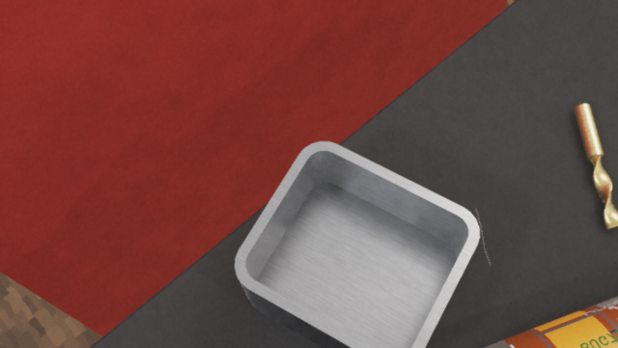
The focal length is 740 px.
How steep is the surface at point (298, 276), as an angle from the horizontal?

about 0°

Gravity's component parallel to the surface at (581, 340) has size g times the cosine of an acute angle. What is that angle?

about 59°

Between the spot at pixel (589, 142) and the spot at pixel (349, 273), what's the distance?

about 16.1 cm

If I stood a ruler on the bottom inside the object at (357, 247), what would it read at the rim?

about 4.4 cm

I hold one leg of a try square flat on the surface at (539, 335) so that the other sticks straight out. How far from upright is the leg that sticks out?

about 57°

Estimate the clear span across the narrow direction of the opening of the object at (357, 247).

about 8.0 cm

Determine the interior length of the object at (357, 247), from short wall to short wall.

about 9.2 cm

